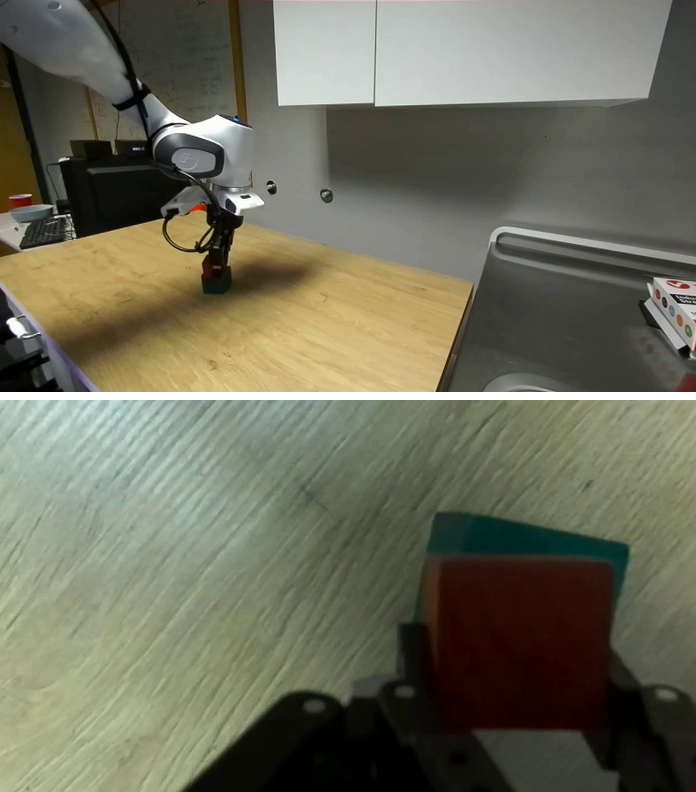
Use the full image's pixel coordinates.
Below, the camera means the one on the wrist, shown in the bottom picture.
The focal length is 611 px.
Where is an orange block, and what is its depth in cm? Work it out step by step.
Location: (522, 640)
Edges: (430, 641), (609, 644)
Apparent span = sqrt((609 - 430)**2 + (644 - 641)**2) = 179 px
Physical span ~ 4.1 cm
Depth = focal length * physical span / apparent span = 611 * 4.1 / 179 = 14.0 cm
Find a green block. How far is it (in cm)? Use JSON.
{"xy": [529, 537], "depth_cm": 19.4}
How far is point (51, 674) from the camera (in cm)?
21.5
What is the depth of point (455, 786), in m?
0.093
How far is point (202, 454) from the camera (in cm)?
20.9
